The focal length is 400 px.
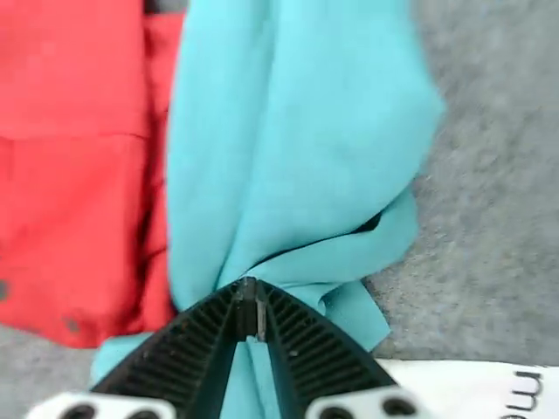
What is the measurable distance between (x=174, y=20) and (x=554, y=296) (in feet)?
0.705

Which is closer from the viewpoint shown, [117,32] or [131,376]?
[131,376]

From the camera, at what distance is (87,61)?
6.77 inches

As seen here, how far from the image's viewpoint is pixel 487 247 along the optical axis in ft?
0.604

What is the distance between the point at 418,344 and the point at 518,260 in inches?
2.39

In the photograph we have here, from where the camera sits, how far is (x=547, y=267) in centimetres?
18.5

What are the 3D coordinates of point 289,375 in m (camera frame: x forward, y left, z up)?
(0.085, -0.004, -0.036)

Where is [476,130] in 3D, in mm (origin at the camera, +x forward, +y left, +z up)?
(174, -90, 33)

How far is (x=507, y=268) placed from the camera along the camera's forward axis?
0.186 m

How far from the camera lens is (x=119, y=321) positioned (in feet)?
0.594

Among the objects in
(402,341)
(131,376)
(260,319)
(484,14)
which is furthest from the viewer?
(402,341)

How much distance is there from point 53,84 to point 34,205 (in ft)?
0.179

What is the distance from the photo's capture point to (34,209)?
0.180 metres

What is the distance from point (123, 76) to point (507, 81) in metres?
0.164

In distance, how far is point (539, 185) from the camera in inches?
7.00

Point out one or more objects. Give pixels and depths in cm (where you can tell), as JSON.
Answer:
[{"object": "red shirt", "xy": [70, 175], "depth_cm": 17.7}, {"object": "crumpled teal shirt", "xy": [288, 148]}]

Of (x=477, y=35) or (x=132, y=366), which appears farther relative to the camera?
(x=477, y=35)

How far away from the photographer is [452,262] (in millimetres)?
186
